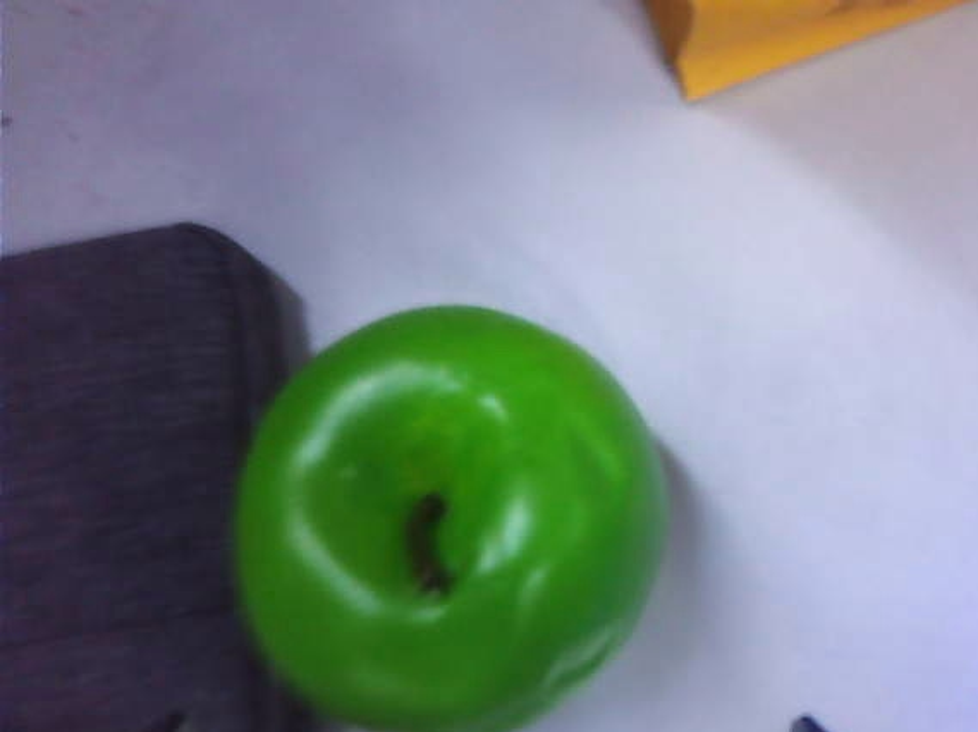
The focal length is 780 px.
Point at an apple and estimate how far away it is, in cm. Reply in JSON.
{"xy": [452, 514], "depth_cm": 12.4}
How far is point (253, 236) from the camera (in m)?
0.214
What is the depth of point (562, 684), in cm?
12.9
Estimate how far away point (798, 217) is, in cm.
19.6
